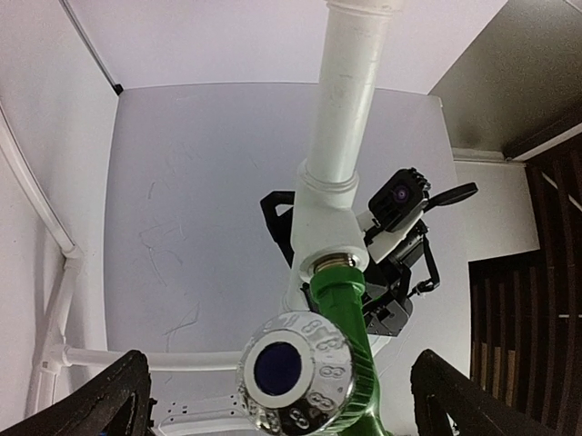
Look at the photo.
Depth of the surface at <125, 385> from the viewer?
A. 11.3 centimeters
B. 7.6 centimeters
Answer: B.
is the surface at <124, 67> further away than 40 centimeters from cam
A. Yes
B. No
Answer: A.
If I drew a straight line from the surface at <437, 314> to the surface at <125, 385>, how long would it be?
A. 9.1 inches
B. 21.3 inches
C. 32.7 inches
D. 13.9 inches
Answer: C.
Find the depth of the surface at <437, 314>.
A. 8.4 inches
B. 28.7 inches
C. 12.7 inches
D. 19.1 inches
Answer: B.
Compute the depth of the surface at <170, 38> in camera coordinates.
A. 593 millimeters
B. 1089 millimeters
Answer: A.
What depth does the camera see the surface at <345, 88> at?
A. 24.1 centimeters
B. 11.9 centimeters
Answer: B.
